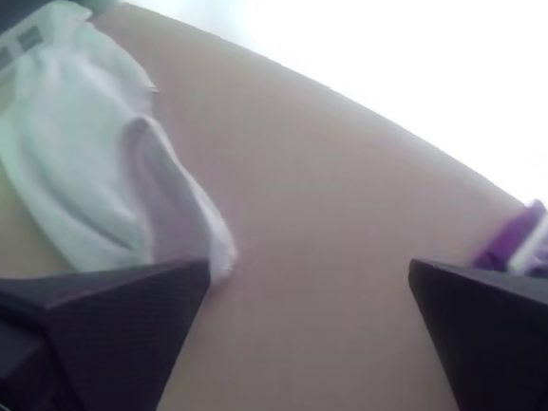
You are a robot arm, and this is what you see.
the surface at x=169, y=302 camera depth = 8.4 centimeters
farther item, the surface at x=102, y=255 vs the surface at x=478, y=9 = the surface at x=478, y=9
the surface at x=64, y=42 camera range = 55.5 centimeters
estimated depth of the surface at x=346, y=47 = 62.7 centimeters
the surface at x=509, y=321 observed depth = 5.2 centimeters
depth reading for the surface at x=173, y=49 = 53.5 centimeters
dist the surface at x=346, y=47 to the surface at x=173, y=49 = 35.9 centimeters
